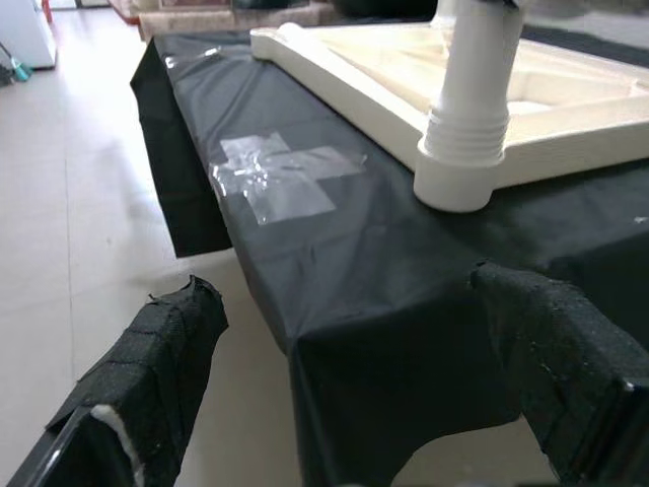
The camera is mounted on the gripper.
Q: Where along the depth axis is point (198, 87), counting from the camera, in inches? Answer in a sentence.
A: Point (198, 87) appears at a camera distance of 22 inches.
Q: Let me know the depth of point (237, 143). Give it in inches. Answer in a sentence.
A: Point (237, 143) has a depth from the camera of 15 inches.
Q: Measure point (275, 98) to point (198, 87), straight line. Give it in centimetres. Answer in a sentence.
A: As the crow flies, point (275, 98) to point (198, 87) is 13 centimetres.
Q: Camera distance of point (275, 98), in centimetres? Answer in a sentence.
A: From the lens, point (275, 98) is about 50 centimetres away.
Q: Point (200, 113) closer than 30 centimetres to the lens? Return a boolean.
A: false
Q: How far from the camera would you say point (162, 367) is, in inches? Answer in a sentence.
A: From where the picture was taken, point (162, 367) is about 3 inches away.
